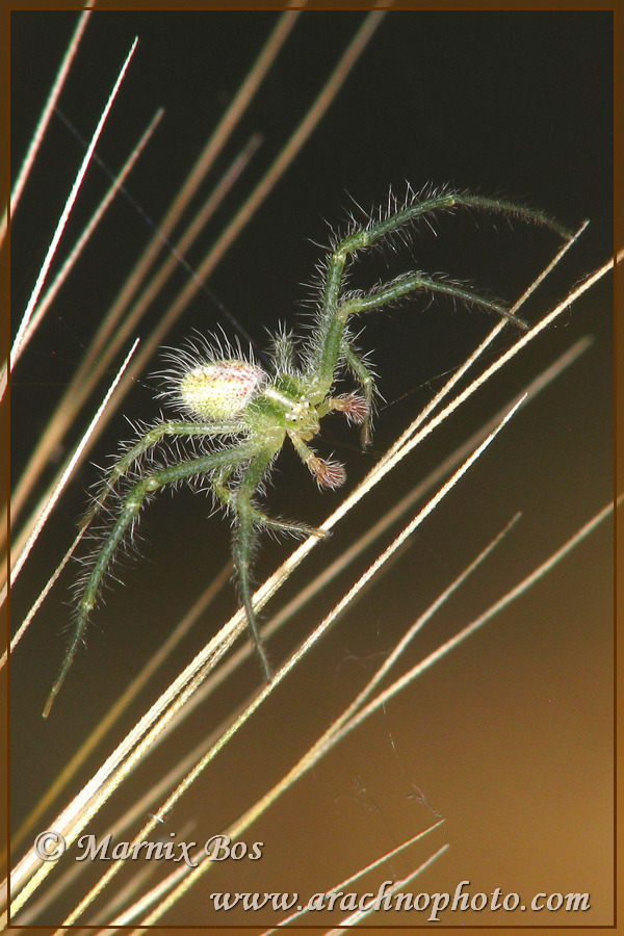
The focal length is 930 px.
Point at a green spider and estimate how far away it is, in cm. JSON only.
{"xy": [273, 406], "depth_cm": 2.4}
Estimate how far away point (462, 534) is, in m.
0.023
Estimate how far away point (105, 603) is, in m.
0.022
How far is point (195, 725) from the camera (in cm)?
2.3
